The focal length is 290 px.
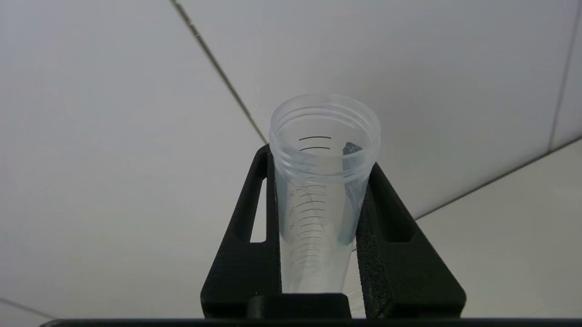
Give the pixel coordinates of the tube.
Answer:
[318,195]

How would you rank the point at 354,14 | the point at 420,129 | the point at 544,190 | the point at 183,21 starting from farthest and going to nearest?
the point at 544,190 → the point at 420,129 → the point at 354,14 → the point at 183,21

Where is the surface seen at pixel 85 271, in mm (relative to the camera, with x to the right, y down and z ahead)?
(-272, 148, 390)

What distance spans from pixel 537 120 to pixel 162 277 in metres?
0.607

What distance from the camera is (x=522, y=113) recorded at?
41.6 cm

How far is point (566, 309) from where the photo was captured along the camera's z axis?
0.352 meters

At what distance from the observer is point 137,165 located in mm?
310

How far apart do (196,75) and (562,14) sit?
40.8cm

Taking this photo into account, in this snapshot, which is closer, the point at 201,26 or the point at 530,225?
the point at 201,26

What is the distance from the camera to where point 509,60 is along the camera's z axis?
0.355 m

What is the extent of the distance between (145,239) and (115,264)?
0.211 ft

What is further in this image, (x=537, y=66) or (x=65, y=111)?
(x=537, y=66)

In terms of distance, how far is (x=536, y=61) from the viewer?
36.4 centimetres

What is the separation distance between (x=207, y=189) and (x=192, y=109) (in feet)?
0.359

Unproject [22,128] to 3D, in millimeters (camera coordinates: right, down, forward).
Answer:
(-234, -29, 257)

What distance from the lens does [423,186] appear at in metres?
0.460

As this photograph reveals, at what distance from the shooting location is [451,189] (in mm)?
487

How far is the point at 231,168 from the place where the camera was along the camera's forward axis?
348mm
